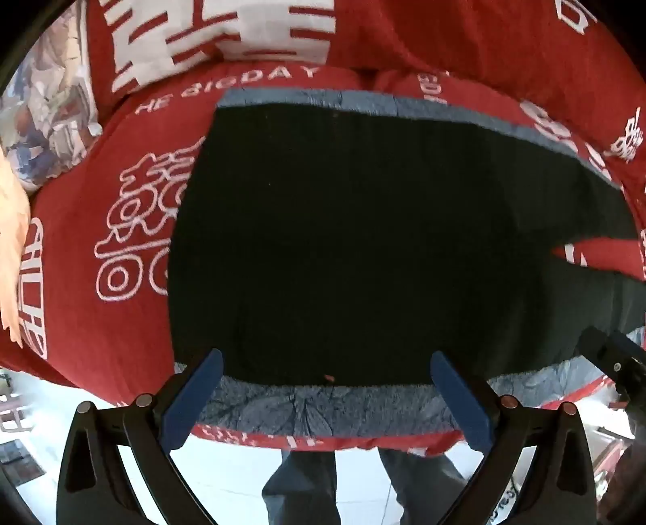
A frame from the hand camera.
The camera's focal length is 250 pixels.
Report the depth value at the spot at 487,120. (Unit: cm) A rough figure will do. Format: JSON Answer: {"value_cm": 22}
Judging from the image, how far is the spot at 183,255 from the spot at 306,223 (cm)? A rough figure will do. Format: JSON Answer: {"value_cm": 11}
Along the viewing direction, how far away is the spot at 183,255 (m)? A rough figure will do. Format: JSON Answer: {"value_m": 0.19}
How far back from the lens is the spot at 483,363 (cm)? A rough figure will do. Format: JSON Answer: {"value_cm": 16}
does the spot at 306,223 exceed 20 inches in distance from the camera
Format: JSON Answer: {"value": false}
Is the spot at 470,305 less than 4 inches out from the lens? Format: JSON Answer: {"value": false}
